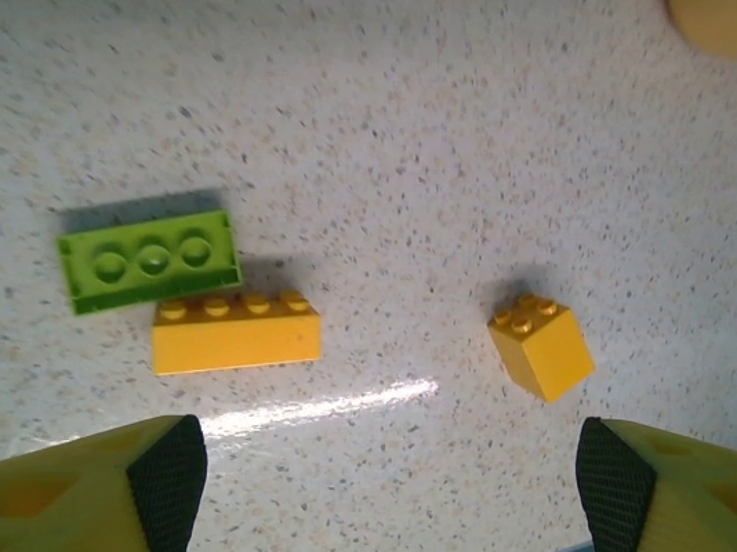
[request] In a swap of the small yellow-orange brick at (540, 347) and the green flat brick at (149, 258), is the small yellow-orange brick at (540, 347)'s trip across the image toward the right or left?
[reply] Left.
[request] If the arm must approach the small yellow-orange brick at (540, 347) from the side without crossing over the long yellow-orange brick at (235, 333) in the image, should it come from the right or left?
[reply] Right.
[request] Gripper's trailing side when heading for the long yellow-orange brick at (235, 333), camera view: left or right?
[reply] Right.
